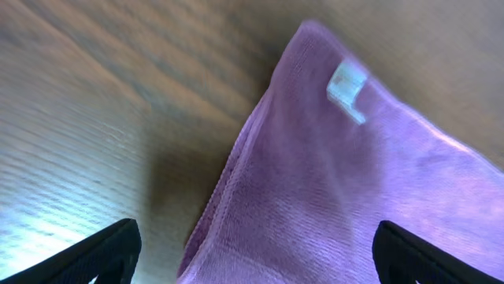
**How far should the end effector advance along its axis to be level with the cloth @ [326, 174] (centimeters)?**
roughly 6.9 centimeters

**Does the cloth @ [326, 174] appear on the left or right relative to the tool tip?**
right

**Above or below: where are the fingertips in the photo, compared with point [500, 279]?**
above

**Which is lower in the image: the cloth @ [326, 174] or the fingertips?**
the fingertips

